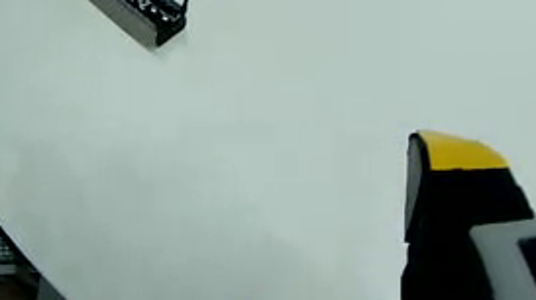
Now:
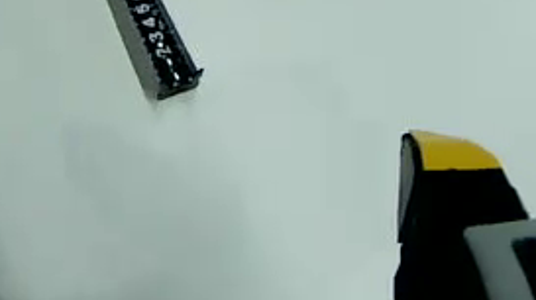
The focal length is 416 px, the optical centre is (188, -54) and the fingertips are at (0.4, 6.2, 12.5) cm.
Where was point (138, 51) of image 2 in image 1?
[122, 13]
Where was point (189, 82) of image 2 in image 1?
[178, 19]
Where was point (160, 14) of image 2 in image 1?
out of view
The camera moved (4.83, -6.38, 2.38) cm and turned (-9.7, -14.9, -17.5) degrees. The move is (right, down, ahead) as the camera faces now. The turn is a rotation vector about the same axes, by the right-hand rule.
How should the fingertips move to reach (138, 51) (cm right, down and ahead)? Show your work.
In image 1: (122, 13)
Lens distortion: small
Without the rotation = (122, 13) rotated by (9.7, 14.9, 17.5) degrees = (223, -64)
Shift in y = -64 − 51 = -115 px
Pixels from centre = -64 − (-54) = -10 px
Depth = (focal length × move down − pixels from centre × move ahead) / shift = (416 × (-6.38) − (-10) × 2.38) / (-115) = (-2654.08 − (-23.8)) / (-115) = -2630.28 / (-115) = 22.9 cm
Right of the camera ≈ -2.8 cm
Down from the camera ≈ 6.0 cm
From the fingertips = (right, down, depth) − fingertips = (-2.8, 6.0, 22.9) − (0.4, 6.2, 12.5) = (-3.2, -0.2, 10.4) cm
Between the fingers? no
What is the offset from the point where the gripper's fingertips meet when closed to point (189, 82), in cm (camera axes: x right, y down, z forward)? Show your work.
In image 1: (178, 19)
Lens distortion: small
Without the rotation = (178, 19) rotated by (9.7, 14.9, 17.5) degrees = (275, -40)
Shift in y = -40 − 82 = -122 px
Pixels from centre = -40 − (-54) = 14 px
Depth = (focal length × move down − pixels from centre × move ahead) / shift = (416 × (-6.38) − 14 × 2.38) / (-122) = (-2654.08 − 33.32) / (-122) = -2687.4 / (-122) = 22.0 cm
Right of the camera ≈ 0.1 cm
Down from the camera ≈ 7.5 cm
From the fingertips = (right, down, depth) − fingertips = (0.1, 7.5, 22.0) − (0.4, 6.2, 12.5) = (-0.3, 1.3, 9.5) cm
Between the fingers? no
